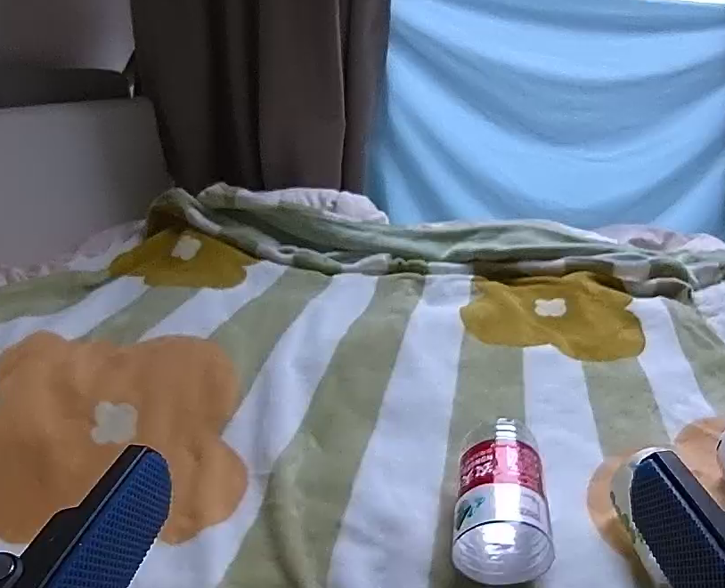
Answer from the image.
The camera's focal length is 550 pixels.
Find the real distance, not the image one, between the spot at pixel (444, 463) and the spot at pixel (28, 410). 35.1 cm
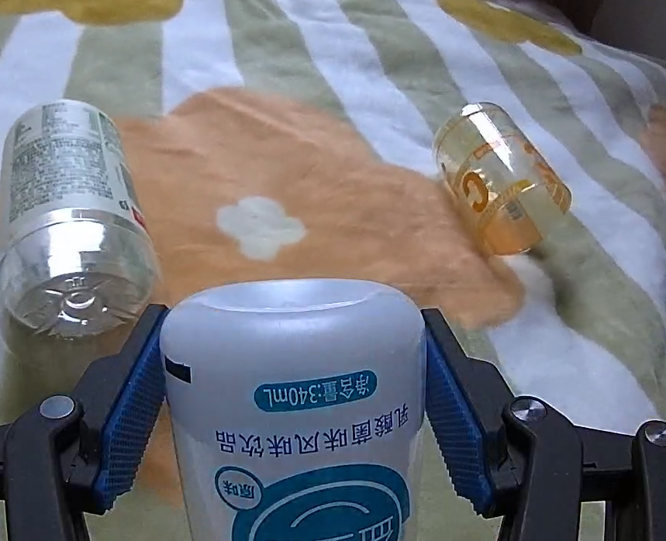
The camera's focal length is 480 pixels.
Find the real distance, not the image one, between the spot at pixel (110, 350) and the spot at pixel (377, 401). 12.1 cm
